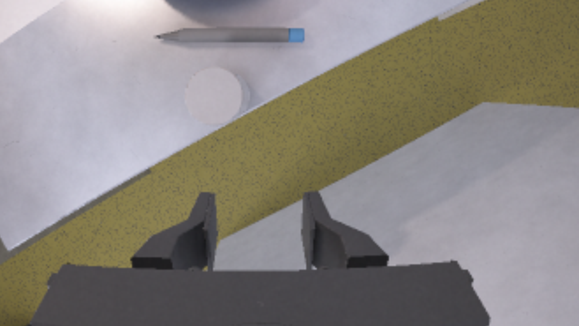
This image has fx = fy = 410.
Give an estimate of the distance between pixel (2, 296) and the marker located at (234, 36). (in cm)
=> 163.9
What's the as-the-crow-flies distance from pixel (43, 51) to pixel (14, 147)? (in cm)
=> 11.4
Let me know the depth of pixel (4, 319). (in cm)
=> 136.0
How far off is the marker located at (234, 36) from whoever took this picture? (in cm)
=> 36.8
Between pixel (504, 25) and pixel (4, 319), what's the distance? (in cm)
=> 224.9
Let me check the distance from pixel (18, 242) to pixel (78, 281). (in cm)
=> 42.7
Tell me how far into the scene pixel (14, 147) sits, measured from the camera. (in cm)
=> 39.5
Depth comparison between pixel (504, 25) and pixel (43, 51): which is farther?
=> pixel (504, 25)
